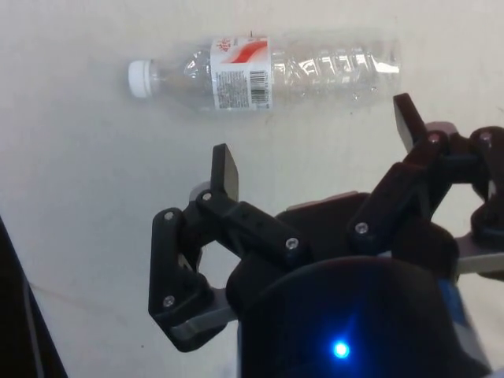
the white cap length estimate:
0.031 meters
